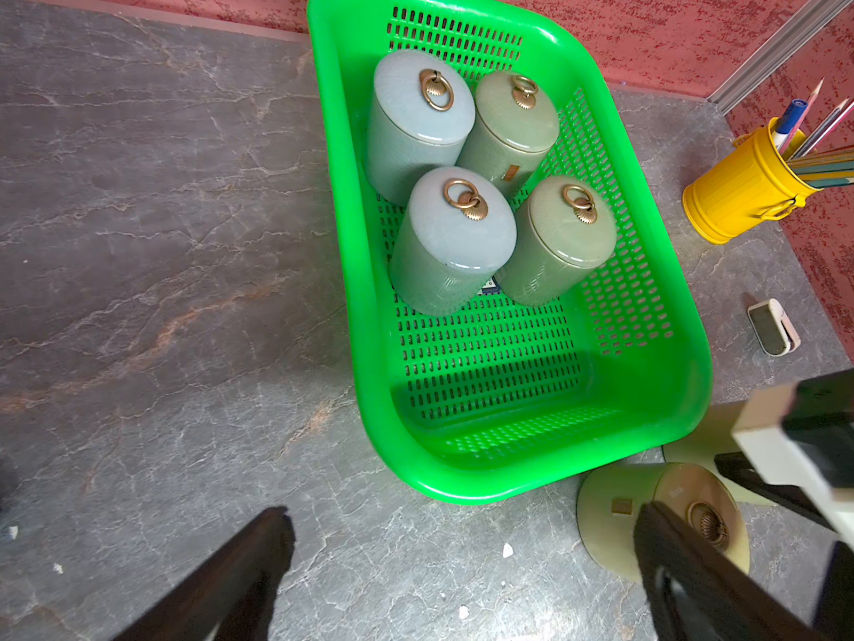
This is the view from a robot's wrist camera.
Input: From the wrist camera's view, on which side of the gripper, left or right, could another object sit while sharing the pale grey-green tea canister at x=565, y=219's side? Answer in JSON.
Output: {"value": "right"}
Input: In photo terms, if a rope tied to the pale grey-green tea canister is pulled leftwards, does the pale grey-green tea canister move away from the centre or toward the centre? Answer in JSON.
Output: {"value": "toward the centre"}
